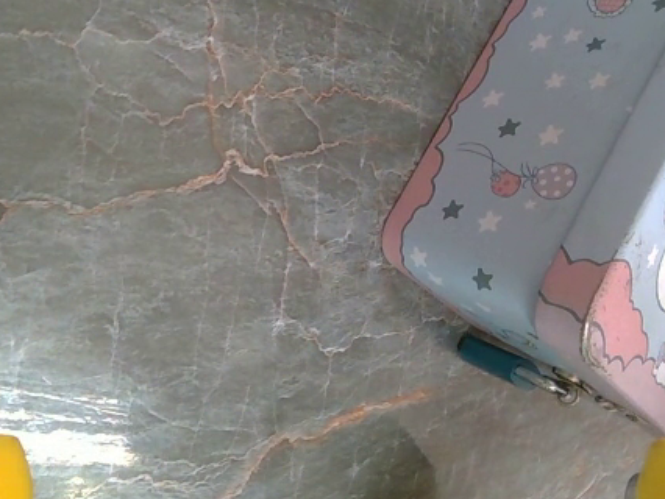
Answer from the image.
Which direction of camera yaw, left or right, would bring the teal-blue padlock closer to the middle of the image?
right
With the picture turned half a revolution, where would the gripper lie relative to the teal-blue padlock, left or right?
right
